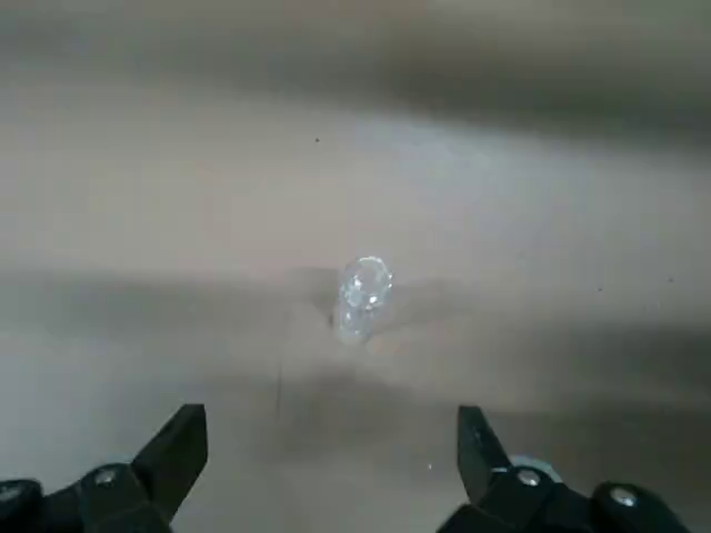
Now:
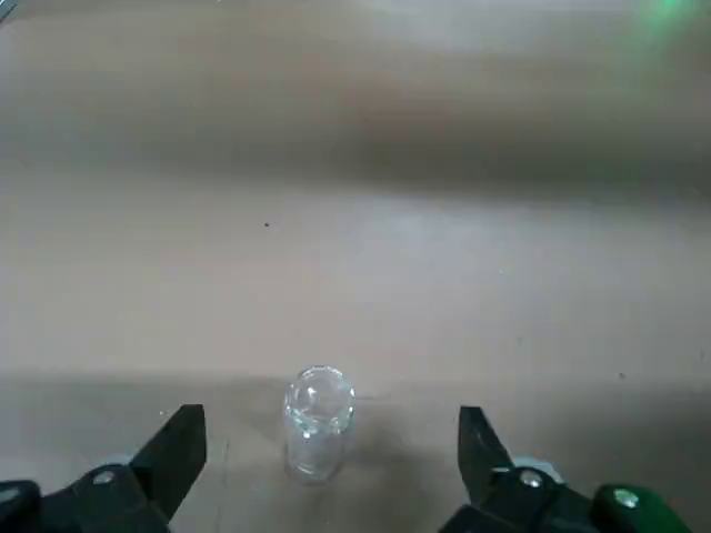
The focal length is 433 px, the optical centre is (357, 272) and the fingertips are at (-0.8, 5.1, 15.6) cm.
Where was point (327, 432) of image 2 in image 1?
[369, 304]
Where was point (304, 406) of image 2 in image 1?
[350, 288]
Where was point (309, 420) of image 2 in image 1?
[352, 298]
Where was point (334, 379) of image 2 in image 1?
[378, 266]
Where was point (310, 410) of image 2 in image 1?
[354, 290]
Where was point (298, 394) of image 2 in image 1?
[349, 275]
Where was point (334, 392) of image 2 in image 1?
[377, 275]
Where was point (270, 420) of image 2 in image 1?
[319, 297]
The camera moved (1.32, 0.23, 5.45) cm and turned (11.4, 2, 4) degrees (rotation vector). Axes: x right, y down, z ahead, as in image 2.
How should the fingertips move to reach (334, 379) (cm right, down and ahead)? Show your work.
In image 1: (378, 266)
Lens distortion: small
With the camera's turn undone = (378, 266) rotated by (-11.4, -2, -4) degrees = (366, 352)
Parallax in x = 366 − 334 = 32 px
Pixels from centre = 366 − 357 = 9 px
Depth = (focal length × move right − pixels from centre × move ahead) ÷ parallax = (433 × 1.32 − 9 × 5.45) ÷ 32 = (571.56 − 49.05) ÷ 32 = 522.51 ÷ 32 = 16.3 cm
Right of the camera = (x − centre x) × depth ÷ focal length = (334 − 357) × 16.3 ÷ 433 = -0.9 cm
Down from the camera = (y − centre y) × depth ÷ focal length = (379 − 272) × 16.3 ÷ 433 = 4.0 cm
Offset = (right, down, depth) − fingertips = (-0.9, 4.0, 16.3) − (-0.8, 5.1, 15.6) = (-0.1, -1.1, 0.7) cm
Between the fingers? maybe
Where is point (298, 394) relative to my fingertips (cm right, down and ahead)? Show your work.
In image 1: (349, 275)
Lens distortion: small
With the camera's turn undone = (349, 275) rotated by (-11.4, -2, -4) degrees = (337, 364)
Parallax in x = 337 − 298 = 39 px
Pixels from centre = 337 − 357 = -20 px
Depth = (focal length × move right − pixels from centre × move ahead) ÷ parallax = (433 × 1.32 − (-20) × 5.45) ÷ 39 = (571.56 − (-109)) ÷ 39 = 680.56 ÷ 39 = 17.5 cm
Right of the camera = (x − centre x) × depth ÷ focal length = (298 − 357) × 17.5 ÷ 433 = -2.4 cm
Down from the camera = (y − centre y) × depth ÷ focal length = (394 − 272) × 17.5 ÷ 433 = 4.9 cm
Offset = (right, down, depth) − fingertips = (-2.4, 4.9, 17.5) − (-0.8, 5.1, 15.6) = (-1.6, -0.2, 1.9) cm
Between the fingers? no
